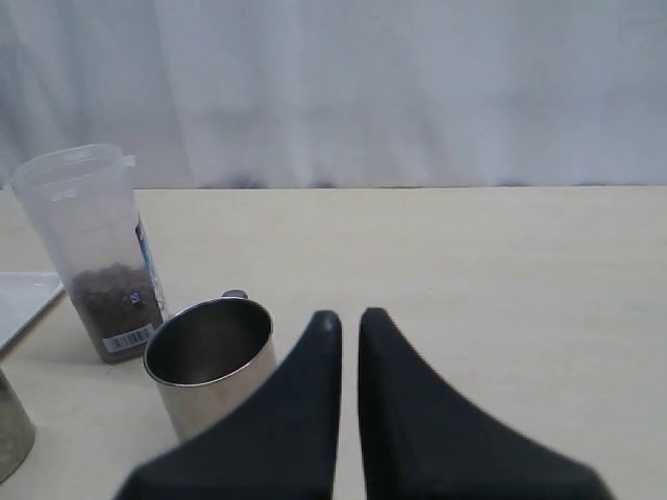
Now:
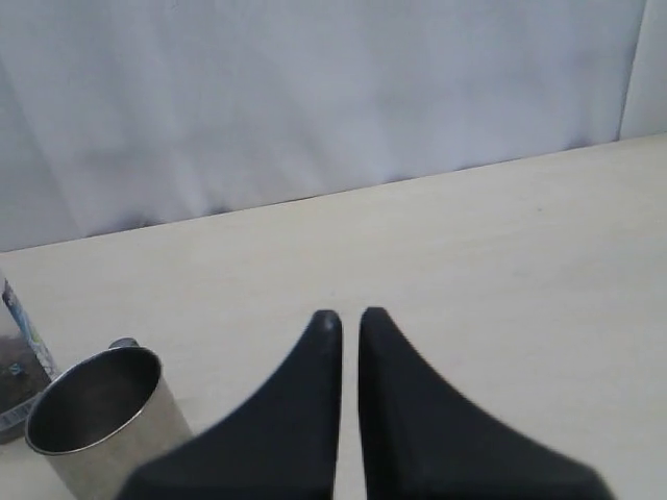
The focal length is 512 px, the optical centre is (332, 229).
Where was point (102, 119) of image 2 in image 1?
[234, 80]
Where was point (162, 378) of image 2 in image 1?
[271, 335]
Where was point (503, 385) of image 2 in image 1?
[606, 419]
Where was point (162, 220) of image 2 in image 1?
[268, 185]
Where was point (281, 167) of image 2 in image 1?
[393, 152]
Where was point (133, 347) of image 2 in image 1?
[246, 300]
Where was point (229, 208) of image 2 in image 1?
[334, 185]
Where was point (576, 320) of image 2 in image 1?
out of view
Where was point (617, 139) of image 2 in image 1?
out of view
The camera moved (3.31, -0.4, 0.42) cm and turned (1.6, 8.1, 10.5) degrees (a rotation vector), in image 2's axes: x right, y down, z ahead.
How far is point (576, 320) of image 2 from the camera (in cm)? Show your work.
In image 1: out of view, so can't triangulate
Estimated depth ≈ 40.5 cm
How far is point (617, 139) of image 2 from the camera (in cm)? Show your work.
In image 1: out of view, so can't triangulate
Estimated depth ≈ 66.7 cm
